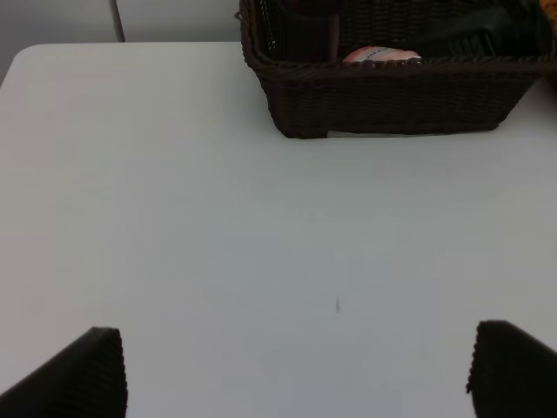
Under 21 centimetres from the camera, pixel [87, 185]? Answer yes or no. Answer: no
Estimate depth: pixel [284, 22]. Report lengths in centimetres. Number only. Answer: 52.2
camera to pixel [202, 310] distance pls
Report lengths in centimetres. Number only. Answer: 42.4
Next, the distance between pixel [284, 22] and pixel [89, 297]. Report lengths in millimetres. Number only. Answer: 313
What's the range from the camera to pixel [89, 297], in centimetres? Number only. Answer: 43.1
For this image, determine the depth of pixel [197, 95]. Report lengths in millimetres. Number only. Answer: 601
